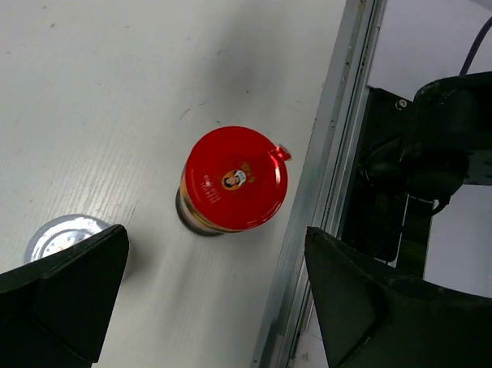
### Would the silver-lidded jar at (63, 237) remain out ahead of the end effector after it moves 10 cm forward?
no

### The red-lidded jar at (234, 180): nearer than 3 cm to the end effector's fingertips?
no

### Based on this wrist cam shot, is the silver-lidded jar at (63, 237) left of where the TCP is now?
yes

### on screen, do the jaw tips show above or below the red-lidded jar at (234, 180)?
below

